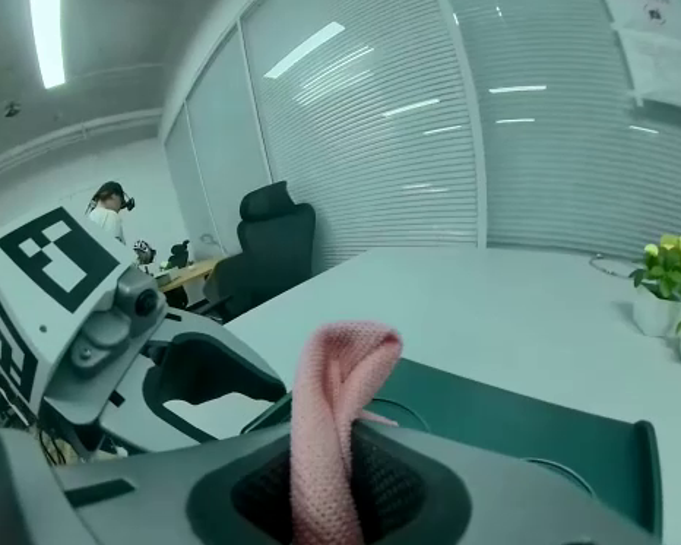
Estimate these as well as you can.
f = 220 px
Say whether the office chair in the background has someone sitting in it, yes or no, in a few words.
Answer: No, it's empty.
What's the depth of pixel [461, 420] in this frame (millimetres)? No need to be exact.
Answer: 109
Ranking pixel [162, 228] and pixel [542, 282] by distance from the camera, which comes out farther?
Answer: pixel [162, 228]
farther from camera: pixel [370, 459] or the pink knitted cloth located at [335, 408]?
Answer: pink knitted cloth located at [335, 408]
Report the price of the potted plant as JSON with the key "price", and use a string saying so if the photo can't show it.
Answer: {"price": "can't tell from the photo"}
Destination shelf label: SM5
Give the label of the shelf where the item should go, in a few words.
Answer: SM5
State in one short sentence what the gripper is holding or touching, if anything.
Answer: The gripper is holding a pink textured cloth.
